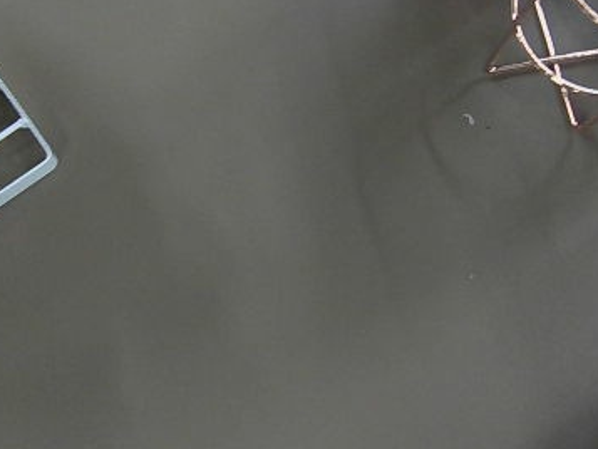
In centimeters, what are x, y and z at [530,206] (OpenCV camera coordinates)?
(12.5, -1.0, 42.3)

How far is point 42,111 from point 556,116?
28.4 centimetres

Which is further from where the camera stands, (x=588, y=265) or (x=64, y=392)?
(x=588, y=265)

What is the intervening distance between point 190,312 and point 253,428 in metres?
0.065

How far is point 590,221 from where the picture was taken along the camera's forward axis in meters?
0.424

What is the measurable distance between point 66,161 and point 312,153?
132 mm

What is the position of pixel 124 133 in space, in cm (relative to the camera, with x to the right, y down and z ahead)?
(-9.4, -4.9, 41.9)

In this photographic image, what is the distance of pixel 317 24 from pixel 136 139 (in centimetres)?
12.1

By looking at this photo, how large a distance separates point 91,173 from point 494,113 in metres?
0.224

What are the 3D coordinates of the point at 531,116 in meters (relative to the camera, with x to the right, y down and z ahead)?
(0.130, -0.061, 0.434)

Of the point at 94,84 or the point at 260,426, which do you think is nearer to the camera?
the point at 260,426

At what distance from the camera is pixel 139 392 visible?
392 mm

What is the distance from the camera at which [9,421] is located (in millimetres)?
386

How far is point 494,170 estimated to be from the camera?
1.398 feet

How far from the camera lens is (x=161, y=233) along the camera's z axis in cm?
40.9

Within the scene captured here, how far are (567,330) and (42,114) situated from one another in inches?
11.86

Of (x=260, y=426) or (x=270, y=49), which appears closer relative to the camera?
(x=260, y=426)

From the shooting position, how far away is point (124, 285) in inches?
15.85

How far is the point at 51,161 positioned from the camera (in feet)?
1.336

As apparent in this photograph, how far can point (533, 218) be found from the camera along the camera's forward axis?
0.422 meters

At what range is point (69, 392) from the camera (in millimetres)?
391
